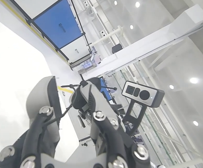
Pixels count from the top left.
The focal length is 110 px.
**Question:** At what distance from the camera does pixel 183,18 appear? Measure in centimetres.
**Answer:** 296.1cm.

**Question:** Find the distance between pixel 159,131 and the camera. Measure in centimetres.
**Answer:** 489.7cm.

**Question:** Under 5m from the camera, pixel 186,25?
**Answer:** Yep.

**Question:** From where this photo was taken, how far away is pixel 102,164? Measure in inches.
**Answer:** 2.5in.

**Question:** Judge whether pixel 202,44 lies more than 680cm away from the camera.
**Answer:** Nope.

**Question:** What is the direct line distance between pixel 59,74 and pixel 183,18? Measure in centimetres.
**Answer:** 289.1cm.

